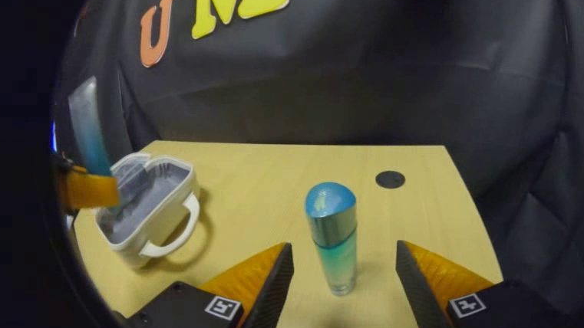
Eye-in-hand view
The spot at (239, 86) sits 67 cm from the camera.
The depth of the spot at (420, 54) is 48 cm.
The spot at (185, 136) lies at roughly 85 cm from the camera.
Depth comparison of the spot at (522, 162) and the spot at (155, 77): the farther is the spot at (155, 77).
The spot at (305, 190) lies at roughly 49 cm from the camera.
